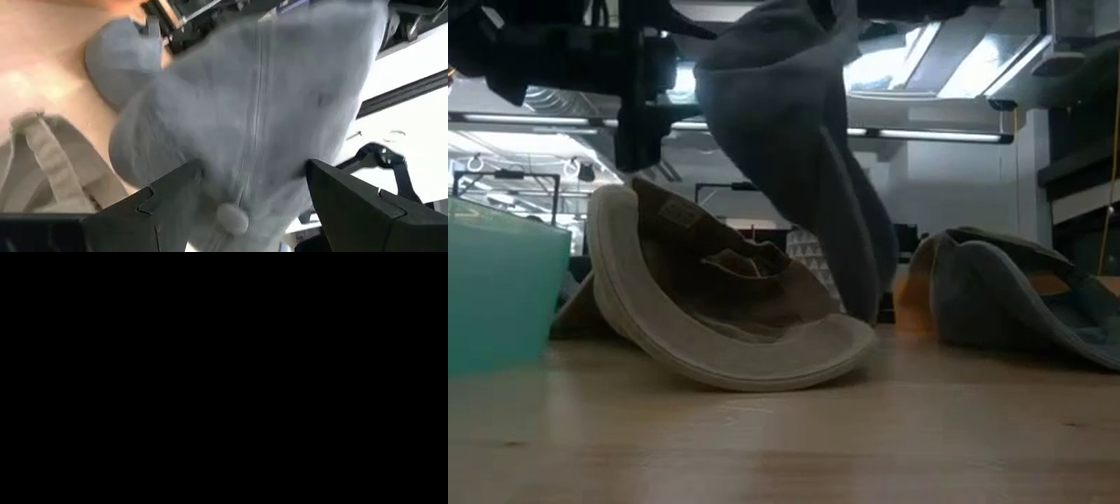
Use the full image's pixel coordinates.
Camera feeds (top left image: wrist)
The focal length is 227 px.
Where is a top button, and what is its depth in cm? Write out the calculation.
Pixel: (231, 217)
Edge pixels: (217, 208), (247, 228)
Size in pixels = √((247 − 217)² + (228 − 208)²) = 36 px
True size ≈ 1.7 cm
Depth = focal length × true size / size in pixels = 227 × 1.7 / 36 = 10.7 cm
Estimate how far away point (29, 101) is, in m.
0.236
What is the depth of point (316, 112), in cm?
10.8
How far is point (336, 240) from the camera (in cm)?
7.1
